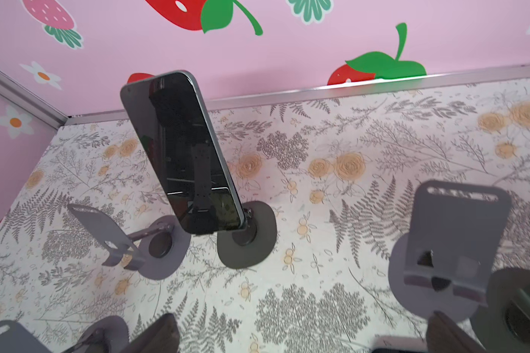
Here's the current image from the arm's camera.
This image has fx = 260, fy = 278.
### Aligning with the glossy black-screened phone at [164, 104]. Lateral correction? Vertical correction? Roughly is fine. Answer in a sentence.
To aim the arm at the glossy black-screened phone at [164, 104], jog it 114 mm to the left and 46 mm up.

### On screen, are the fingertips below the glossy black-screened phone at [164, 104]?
Yes.

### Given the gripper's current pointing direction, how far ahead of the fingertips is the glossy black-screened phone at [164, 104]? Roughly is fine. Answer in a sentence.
Projected onto the approach axis, the distance from the fingertips to the glossy black-screened phone at [164, 104] comes to 160 mm.

